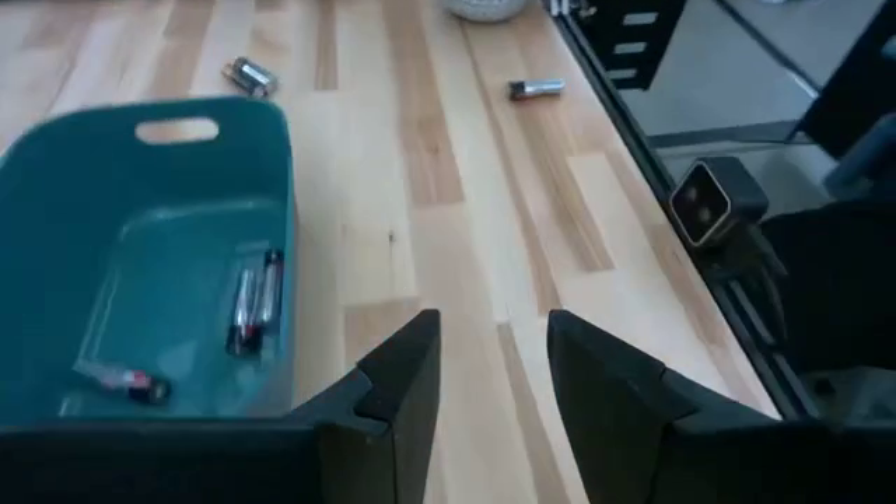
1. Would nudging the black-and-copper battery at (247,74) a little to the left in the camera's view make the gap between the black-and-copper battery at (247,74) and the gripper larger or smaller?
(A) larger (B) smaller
(A) larger
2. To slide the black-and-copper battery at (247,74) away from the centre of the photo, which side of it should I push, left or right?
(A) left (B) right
(B) right
